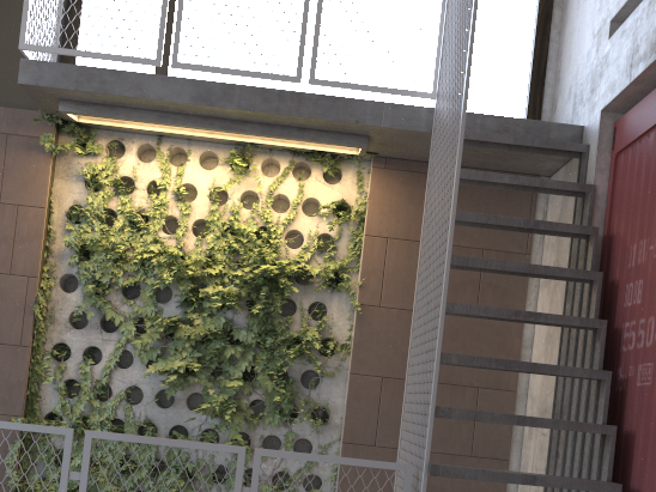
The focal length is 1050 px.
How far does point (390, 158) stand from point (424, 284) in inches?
67.0

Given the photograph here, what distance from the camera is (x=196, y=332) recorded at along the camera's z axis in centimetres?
758

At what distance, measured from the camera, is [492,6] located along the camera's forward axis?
26.7 feet

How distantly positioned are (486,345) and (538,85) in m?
2.00

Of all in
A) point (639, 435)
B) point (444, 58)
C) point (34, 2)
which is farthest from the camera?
point (34, 2)

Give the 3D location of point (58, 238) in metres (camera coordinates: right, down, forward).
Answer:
(-1.97, -0.04, 7.76)

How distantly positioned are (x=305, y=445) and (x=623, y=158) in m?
3.12

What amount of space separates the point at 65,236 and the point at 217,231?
43.2 inches

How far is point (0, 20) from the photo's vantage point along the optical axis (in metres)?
7.85

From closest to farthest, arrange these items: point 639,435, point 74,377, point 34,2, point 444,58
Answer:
point 639,435
point 444,58
point 34,2
point 74,377

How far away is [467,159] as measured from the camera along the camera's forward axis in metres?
7.55

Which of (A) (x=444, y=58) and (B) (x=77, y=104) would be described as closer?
(A) (x=444, y=58)

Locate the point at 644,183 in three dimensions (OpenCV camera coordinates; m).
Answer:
(1.76, -0.34, 5.92)

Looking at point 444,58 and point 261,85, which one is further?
point 261,85

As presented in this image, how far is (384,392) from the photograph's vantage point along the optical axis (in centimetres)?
750

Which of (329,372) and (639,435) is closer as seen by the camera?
(639,435)

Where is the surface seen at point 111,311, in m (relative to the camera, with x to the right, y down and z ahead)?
(-1.58, 0.48, 7.68)

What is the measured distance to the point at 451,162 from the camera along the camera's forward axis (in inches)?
225

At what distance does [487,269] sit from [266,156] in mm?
2306

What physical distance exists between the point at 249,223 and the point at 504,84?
2175 mm

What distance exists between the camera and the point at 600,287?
19.9 feet

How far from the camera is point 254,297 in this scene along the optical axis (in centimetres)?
764

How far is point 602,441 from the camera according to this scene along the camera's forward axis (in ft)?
18.3
